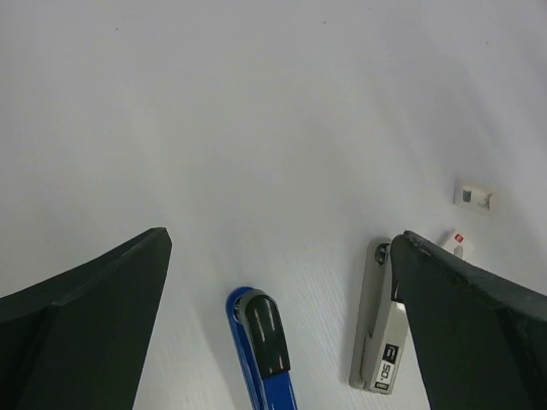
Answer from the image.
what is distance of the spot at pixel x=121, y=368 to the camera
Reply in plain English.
That's 0.110 m.
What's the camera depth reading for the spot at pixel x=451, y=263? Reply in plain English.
0.108 m or so.
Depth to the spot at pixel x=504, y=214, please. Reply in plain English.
Somewhere near 0.483 m.
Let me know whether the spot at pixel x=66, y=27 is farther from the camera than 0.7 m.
no
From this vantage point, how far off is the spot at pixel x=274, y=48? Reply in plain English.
The camera is 0.463 m from the spot at pixel x=274, y=48.
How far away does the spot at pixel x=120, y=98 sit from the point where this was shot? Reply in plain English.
That's 0.398 m.
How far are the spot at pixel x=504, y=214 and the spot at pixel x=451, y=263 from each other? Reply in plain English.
It's about 0.444 m.
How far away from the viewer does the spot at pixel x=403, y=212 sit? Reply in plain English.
Looks like 0.447 m.
